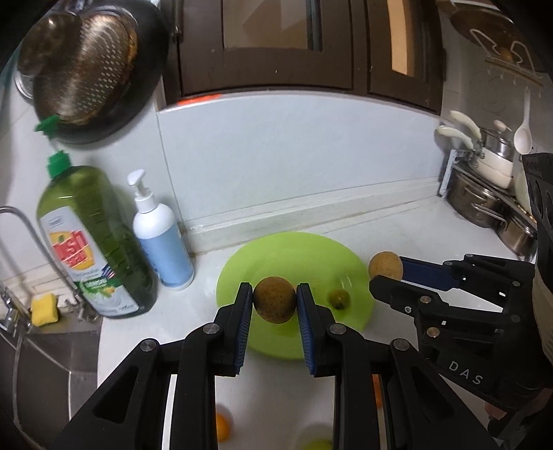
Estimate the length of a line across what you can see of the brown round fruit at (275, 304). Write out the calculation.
Actual span ≈ 2.8 cm
Edge pixels: (275, 276), (275, 324)
Apparent span = 324 - 276 = 48 px
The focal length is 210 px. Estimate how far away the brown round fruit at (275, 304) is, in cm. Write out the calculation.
Depth = focal length * actual span / apparent span = 210 * 2.8 / 48 = 12.2 cm
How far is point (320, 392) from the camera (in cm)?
18.4
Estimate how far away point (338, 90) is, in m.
0.348
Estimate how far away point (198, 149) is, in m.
0.281
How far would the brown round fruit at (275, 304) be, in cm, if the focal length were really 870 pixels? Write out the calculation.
Depth = focal length * actual span / apparent span = 870 * 2.8 / 48 = 50.8 cm
